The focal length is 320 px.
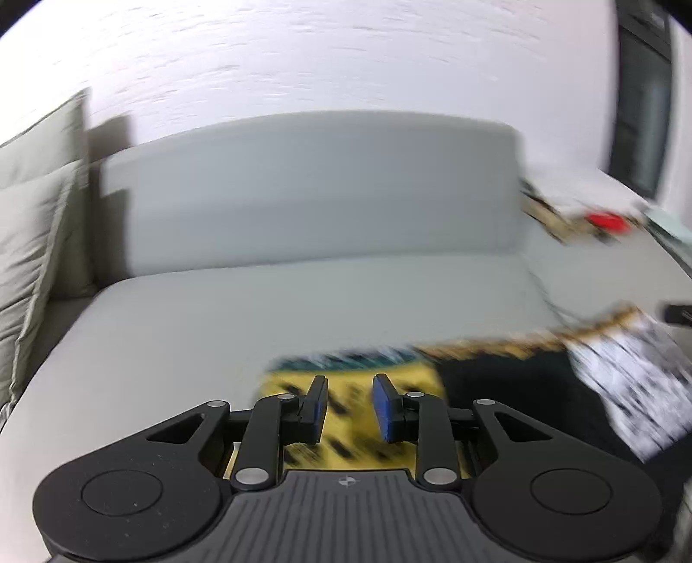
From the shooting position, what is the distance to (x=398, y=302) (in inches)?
16.15

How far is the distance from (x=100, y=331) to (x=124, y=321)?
48 millimetres

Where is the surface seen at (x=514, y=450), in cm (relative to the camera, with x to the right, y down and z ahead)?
(4.0, 3.4, 6.5)

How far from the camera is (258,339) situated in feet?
1.191

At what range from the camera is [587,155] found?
587 mm

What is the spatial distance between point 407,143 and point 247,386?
0.456 m

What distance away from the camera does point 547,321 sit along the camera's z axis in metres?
0.374

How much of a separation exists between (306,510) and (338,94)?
68.2 centimetres

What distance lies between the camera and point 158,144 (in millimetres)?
495

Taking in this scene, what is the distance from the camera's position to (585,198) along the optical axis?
41.8cm

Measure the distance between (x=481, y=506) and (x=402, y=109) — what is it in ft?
2.251

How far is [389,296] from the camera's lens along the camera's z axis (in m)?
0.422

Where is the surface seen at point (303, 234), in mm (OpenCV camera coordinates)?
(-80, -126, 536)

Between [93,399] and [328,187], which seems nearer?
[93,399]

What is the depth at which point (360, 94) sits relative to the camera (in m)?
0.546

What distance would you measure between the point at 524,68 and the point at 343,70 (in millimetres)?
403

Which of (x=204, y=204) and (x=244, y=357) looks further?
(x=204, y=204)

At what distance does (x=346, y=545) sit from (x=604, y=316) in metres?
0.451

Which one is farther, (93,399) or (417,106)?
(417,106)

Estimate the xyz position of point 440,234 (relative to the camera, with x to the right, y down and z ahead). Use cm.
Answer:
(16.0, -13.0, 53.9)

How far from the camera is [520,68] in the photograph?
483 millimetres
